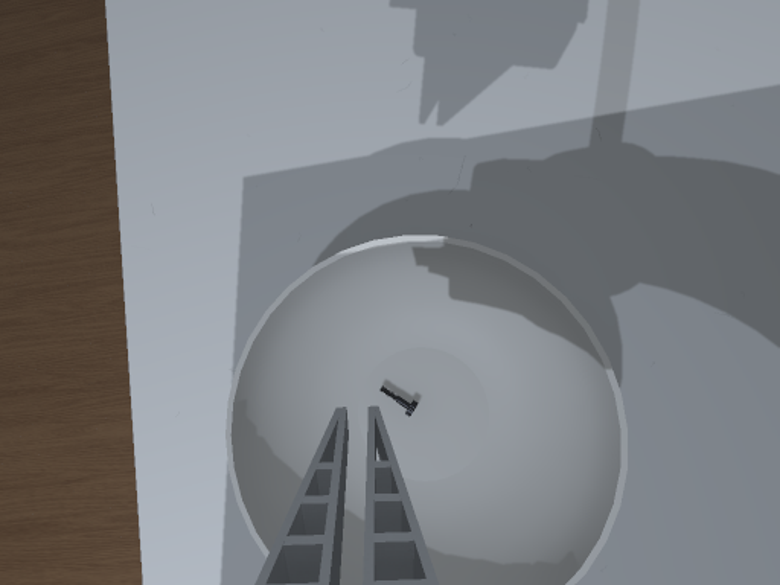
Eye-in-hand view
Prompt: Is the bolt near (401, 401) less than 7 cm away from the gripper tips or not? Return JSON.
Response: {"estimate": false}

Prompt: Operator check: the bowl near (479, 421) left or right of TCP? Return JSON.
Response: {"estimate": "right"}

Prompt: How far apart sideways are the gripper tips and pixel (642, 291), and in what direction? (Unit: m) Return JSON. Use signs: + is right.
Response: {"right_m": 0.159}

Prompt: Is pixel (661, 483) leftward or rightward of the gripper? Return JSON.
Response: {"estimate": "right"}

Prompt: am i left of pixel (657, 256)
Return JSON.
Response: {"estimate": true}

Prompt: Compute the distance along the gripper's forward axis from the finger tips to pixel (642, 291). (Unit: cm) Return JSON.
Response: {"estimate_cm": 11.6}

